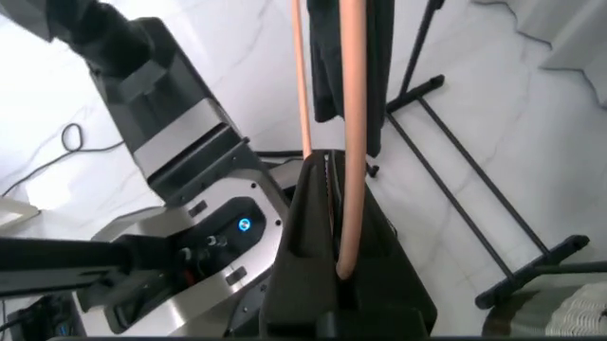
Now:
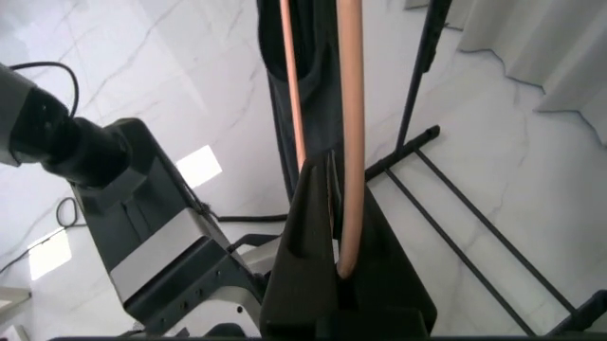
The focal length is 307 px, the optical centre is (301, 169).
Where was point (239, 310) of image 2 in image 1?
[253, 186]
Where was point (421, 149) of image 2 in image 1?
[424, 97]
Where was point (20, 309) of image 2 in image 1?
[31, 223]
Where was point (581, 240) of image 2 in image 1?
[564, 191]
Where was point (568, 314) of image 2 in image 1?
[541, 253]
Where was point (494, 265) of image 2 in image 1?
[480, 209]
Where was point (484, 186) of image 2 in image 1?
[480, 136]
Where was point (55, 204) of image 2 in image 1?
[60, 129]
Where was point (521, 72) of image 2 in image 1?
[531, 28]
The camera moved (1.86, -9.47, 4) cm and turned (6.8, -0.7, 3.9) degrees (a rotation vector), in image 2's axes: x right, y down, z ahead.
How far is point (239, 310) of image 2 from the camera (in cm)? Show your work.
Same point in image 1: (253, 186)
Lens distortion: small
Corrected for the turn = (253, 186) rotated by (-6.8, 0.7, -3.9) degrees = (259, 226)
Parallax in y = 226 - 310 = -84 px
Pixels from centre = 226 - 169 = 57 px
Depth = (focal length * move down - pixels from centre * move ahead) / parallax = (307 * (-9.47) - 57 * 4) / (-84) = (-2907.29 - 228) / (-84) = -3135.29 / (-84) = 37.3 cm
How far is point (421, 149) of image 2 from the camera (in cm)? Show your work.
Same point in image 1: (424, 97)
Lens distortion: small
Corrected for the turn = (424, 97) rotated by (-6.8, 0.7, -3.9) degrees = (422, 126)
Parallax in y = 126 - 149 = -23 px
Pixels from centre = 126 - 169 = -43 px
Depth = (focal length * move down - pixels from centre * move ahead) / parallax = (307 * (-9.47) - (-43) * 4) / (-23) = (-2907.29 - (-172)) / (-23) = -2735.29 / (-23) = 118.9 cm
